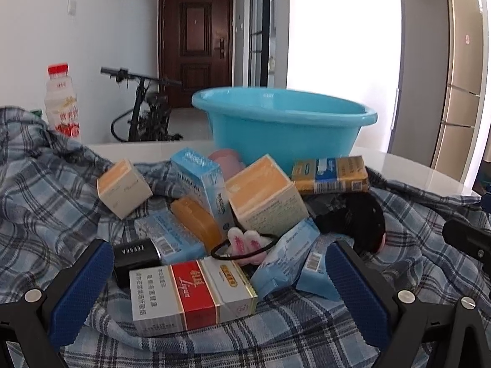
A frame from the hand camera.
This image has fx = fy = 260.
Question: I'd like to know the width of the orange soap. (Unit: centimeters)
Answer: approximately 2.6 cm

Question: Which has more distance from the camera: the red-capped drink bottle or the red-and-white carton?
Answer: the red-capped drink bottle

Question: What's the depth of the black box in this frame in centimeters?
Answer: approximately 19.7 cm

Question: Which is further into the scene, the light blue basin or the orange soap?
Answer: the light blue basin

